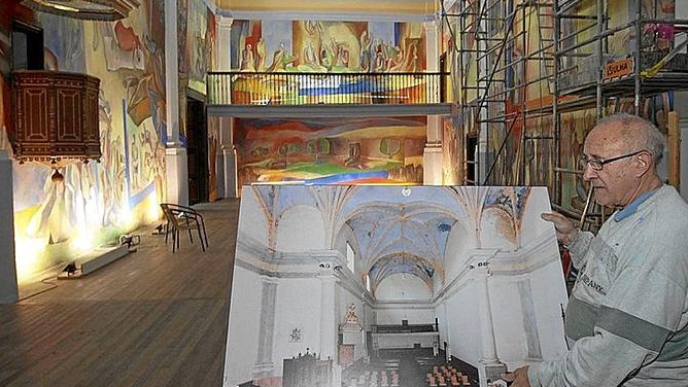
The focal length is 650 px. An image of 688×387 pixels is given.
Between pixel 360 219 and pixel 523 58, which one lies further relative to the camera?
pixel 523 58

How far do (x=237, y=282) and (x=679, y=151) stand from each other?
4.09 m

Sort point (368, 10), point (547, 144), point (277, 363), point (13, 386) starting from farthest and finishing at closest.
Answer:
1. point (368, 10)
2. point (547, 144)
3. point (13, 386)
4. point (277, 363)

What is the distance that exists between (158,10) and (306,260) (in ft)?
40.5

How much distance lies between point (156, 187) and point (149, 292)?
23.0 ft

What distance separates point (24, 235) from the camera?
8.22 m

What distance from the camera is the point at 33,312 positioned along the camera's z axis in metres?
6.67

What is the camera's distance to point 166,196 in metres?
15.2

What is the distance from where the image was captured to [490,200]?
3.36m

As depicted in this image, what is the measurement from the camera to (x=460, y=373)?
2974 millimetres

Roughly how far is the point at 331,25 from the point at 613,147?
20.3 metres

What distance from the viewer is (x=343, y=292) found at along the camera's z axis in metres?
3.18

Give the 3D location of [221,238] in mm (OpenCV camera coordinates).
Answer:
(-2243, 825, 12163)

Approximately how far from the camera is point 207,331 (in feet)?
19.5

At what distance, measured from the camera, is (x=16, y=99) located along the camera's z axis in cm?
781

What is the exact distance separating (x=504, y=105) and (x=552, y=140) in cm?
325

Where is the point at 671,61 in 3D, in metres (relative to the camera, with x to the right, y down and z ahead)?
(2.95, -1.20, 5.65)

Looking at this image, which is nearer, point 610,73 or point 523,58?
point 610,73

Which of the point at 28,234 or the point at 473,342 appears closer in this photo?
the point at 473,342

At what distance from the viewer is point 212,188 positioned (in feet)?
66.9

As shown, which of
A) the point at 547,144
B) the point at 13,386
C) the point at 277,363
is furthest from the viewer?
the point at 547,144

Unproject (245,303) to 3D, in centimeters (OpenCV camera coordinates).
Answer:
(-46, 51, 309)

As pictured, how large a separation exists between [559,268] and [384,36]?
63.6ft
